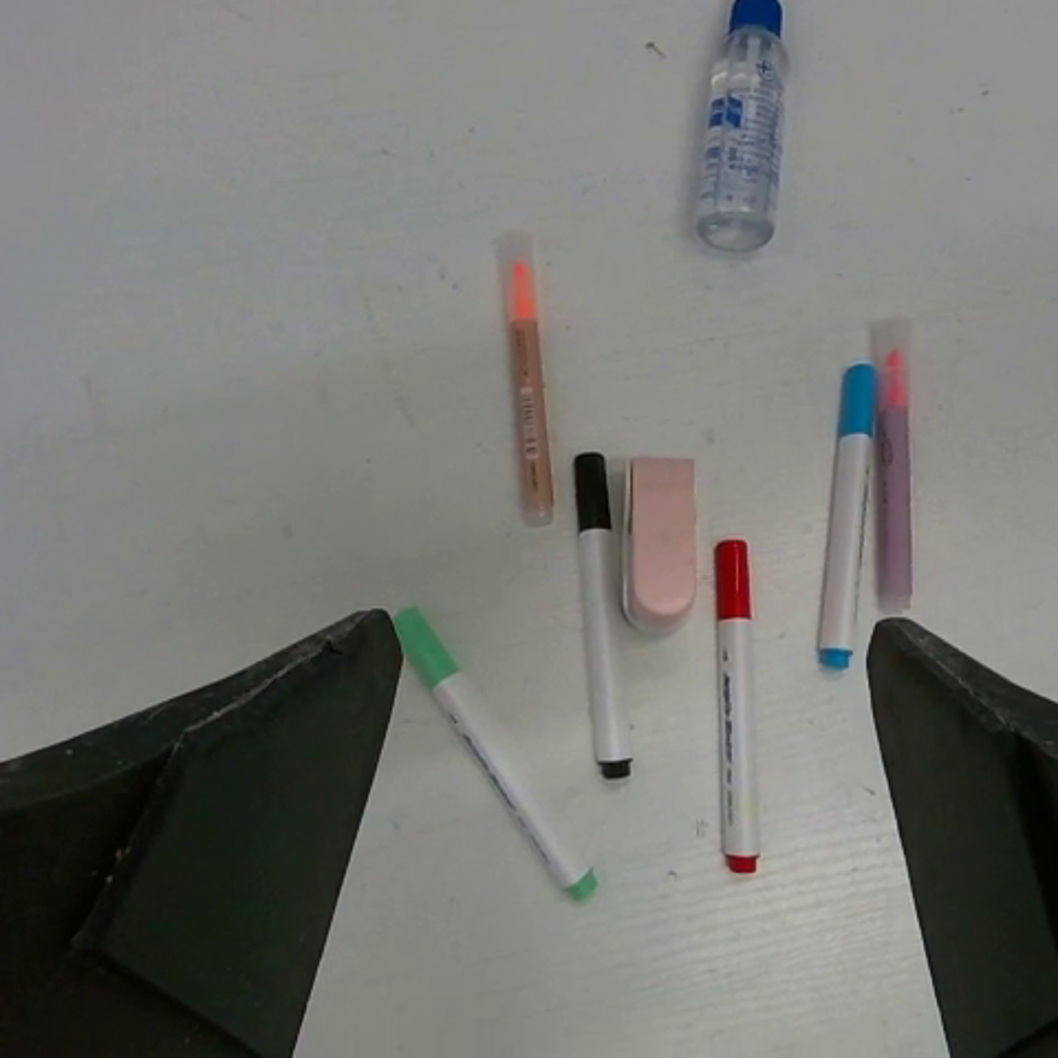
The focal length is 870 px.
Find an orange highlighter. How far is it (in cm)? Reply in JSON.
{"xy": [516, 247], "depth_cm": 35.7}
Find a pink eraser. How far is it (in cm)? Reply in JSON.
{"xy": [660, 530], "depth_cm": 30.4}
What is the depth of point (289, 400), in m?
0.338
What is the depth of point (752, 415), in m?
0.352
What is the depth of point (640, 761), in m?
0.324
